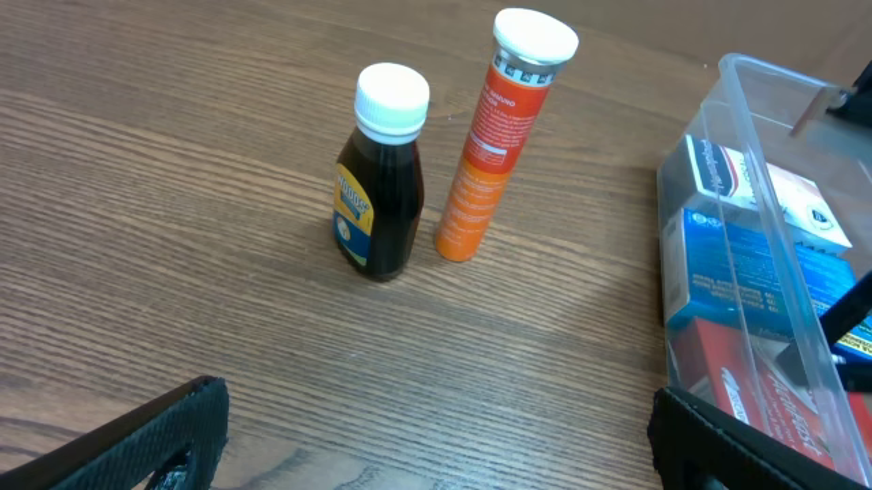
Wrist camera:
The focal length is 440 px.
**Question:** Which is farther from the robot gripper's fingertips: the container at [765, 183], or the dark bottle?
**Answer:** The container

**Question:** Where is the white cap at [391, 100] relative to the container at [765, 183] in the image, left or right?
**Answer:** Left

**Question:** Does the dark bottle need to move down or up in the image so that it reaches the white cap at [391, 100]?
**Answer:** Up

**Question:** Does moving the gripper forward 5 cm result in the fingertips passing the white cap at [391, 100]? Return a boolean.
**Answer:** False

